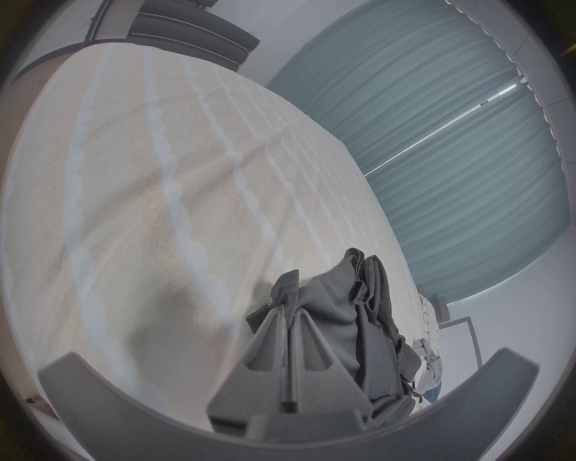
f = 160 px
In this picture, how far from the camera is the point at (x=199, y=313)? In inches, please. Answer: Approx. 3.4 in.
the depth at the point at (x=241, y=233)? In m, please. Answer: Approx. 0.136 m.
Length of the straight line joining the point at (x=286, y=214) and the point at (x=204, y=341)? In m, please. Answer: Approx. 0.154 m.
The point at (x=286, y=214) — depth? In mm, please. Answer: Approx. 192 mm.
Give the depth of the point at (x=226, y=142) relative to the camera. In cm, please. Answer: Approx. 16.6 cm.
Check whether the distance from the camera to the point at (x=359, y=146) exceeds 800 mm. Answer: Yep.
